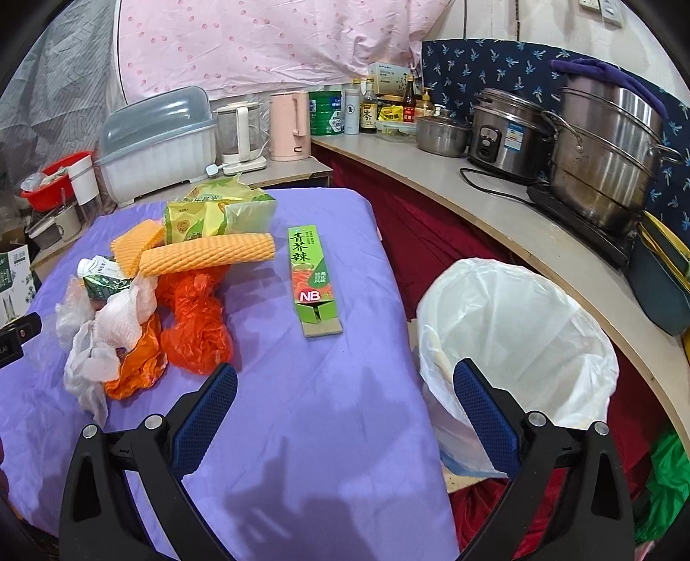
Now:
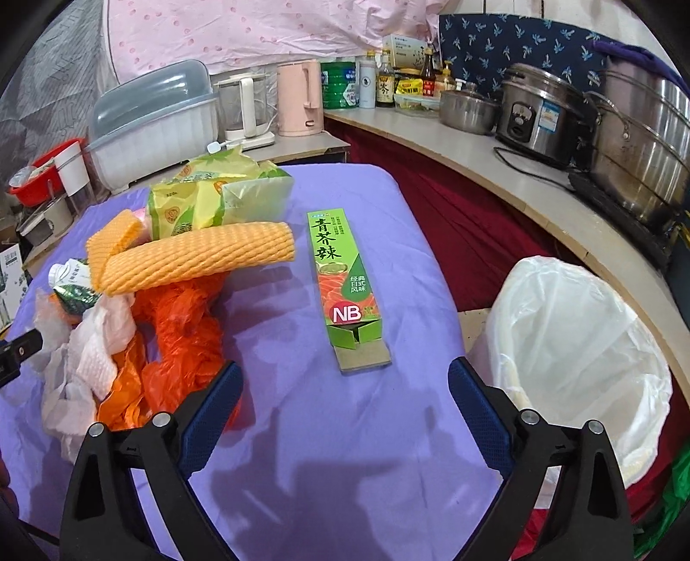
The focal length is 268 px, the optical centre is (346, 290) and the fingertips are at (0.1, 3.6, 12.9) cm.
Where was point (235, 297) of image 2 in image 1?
[231, 290]
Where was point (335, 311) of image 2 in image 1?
[301, 294]
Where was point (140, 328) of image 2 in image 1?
[158, 308]
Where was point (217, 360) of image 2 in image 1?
[218, 323]
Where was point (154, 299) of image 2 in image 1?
[173, 283]
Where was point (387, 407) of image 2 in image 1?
[338, 363]
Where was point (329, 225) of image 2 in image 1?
[304, 237]
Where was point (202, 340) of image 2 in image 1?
[209, 310]
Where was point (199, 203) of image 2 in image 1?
[207, 217]
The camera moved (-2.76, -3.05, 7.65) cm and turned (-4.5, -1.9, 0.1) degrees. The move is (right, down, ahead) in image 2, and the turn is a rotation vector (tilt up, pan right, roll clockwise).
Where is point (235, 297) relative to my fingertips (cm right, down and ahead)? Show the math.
Match in image 1: (231, 290)
Lens distortion: small
With the camera's turn undone = (231, 290) rotated by (4.5, 1.9, -0.1) degrees = (241, 269)
Disparity in y = 269 - 297 = -28 px
Pixels from centre = 269 - 290 = -21 px
Depth = (focal length × move down - pixels from centre × move ahead) / disparity = (268 × (-3.05) - (-21) × 7.65) / (-28) = (-817.4 - (-160.65)) / (-28) = -656.75 / (-28) = 23.5 cm
Right of the camera ≈ -10.3 cm
Down from the camera ≈ 0.7 cm
Offset = (right, down, depth) - fingertips = (-10.3, 0.7, 23.5) - (0.1, 3.6, 12.9) = (-10.4, -2.9, 10.6) cm
Would the fingertips close on that exact spot? no
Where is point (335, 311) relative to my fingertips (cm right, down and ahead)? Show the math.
Match in image 1: (301, 294)
Lens distortion: small
With the camera's turn undone = (301, 294) rotated by (4.5, 1.9, -0.1) degrees = (310, 273)
Disparity in y = 273 - 311 = -38 px
Pixels from centre = 273 - 290 = -17 px
Depth = (focal length × move down - pixels from centre × move ahead) / disparity = (268 × (-3.05) - (-17) × 7.65) / (-38) = (-817.4 - (-130.05)) / (-38) = -687.35 / (-38) = 18.1 cm
Right of the camera = (x - centre x) × depth / focal length = (335 - 346) × 18.1 / 268 = -0.7 cm
Down from the camera = (y - centre y) × depth / focal length = (311 - 290) × 18.1 / 268 = 1.4 cm
Offset = (right, down, depth) - fingertips = (-0.7, 1.4, 18.1) - (0.1, 3.6, 12.9) = (-0.8, -2.2, 5.2) cm
Would the fingertips close on that exact spot? no
